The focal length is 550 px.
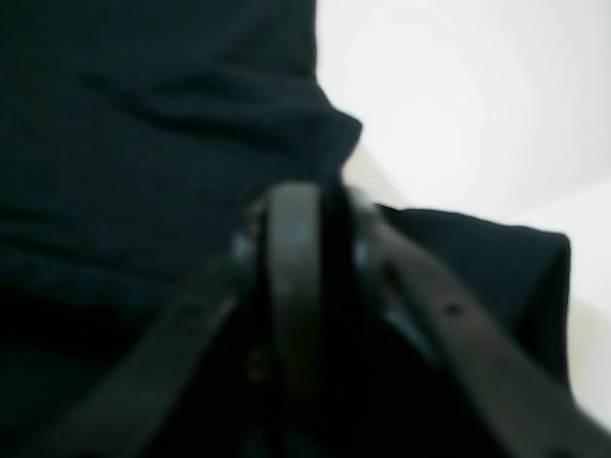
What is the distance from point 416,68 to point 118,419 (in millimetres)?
145

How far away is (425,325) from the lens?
0.260 ft

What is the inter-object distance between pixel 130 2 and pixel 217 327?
0.129 metres

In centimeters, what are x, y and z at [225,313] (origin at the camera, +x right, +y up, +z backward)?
(-1.2, -1.3, -8.6)

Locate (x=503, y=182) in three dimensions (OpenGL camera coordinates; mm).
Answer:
(60, 14, -165)

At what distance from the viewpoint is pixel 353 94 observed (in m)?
0.170

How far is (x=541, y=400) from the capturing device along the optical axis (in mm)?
63

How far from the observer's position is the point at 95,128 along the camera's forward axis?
149 millimetres

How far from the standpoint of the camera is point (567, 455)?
2.13 inches

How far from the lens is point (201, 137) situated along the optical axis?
5.93 inches

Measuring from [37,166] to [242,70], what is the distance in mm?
60

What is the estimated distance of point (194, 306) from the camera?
87mm

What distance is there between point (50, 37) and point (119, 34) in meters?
0.018

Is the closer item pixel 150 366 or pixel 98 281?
pixel 150 366

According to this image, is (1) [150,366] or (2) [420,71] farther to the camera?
(2) [420,71]

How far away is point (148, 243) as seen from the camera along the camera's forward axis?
0.453 feet

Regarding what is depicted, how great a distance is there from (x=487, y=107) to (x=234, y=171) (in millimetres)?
83

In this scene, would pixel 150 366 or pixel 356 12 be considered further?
pixel 356 12

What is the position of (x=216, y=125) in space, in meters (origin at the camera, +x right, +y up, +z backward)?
(-0.024, 0.027, -0.151)

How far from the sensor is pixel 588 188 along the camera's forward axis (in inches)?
6.58

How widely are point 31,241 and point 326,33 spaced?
0.105m
